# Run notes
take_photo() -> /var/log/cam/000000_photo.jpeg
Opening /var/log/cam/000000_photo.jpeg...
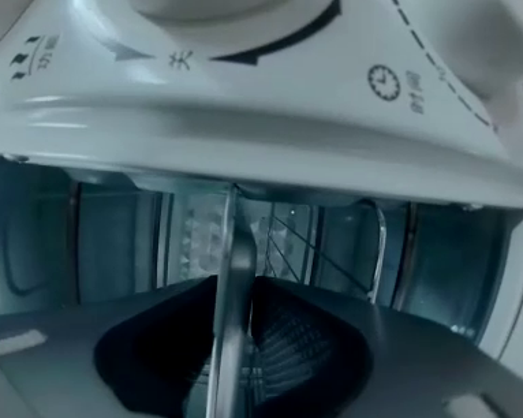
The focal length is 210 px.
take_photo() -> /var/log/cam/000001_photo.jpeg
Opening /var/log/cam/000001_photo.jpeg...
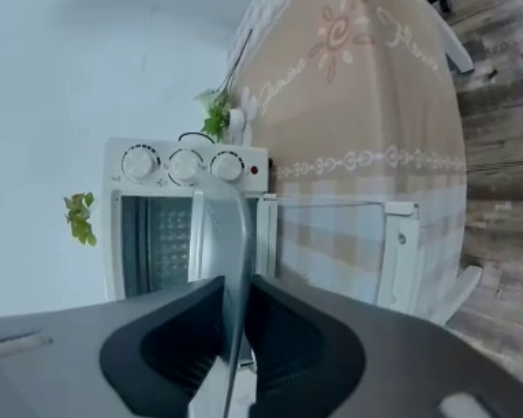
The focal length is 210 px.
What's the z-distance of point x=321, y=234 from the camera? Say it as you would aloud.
Twenty-five centimetres
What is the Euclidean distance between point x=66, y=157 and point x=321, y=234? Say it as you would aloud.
Seventy-four centimetres
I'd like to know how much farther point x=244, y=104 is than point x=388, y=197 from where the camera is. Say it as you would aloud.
Thirty-one centimetres
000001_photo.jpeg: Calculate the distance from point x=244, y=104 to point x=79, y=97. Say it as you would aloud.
Fifty-six centimetres
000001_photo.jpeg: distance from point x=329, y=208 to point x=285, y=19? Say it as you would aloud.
Thirty-four centimetres
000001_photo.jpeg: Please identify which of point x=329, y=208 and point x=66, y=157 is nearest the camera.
Point x=329, y=208
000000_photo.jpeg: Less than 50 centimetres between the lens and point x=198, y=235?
Yes
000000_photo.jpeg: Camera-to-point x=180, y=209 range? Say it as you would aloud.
Twenty-six centimetres
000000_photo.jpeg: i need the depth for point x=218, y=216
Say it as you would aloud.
Twenty-seven centimetres
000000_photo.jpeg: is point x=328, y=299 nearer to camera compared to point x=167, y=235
Yes
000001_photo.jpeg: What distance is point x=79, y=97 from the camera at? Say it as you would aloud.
Forty-six centimetres
